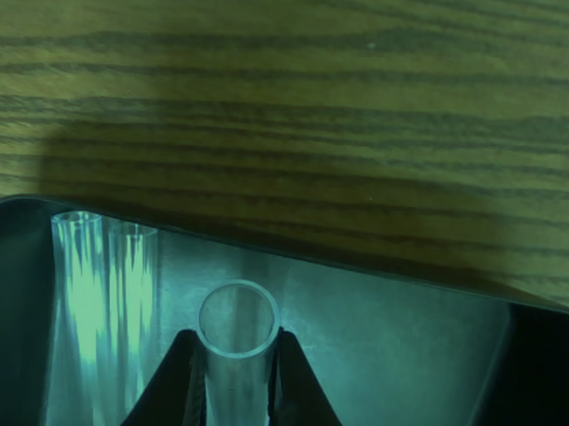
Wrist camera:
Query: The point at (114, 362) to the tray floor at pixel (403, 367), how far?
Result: 10.9 cm.
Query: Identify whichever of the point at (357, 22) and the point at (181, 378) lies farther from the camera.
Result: The point at (357, 22).
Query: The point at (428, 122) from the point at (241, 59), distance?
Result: 6.6 cm.
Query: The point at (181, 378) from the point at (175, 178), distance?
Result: 9.3 cm.
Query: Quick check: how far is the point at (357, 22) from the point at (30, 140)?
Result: 12.1 cm.
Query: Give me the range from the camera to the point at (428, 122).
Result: 15.5 cm.
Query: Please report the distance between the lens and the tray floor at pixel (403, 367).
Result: 17.0 cm.
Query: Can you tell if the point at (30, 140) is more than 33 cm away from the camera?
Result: No.
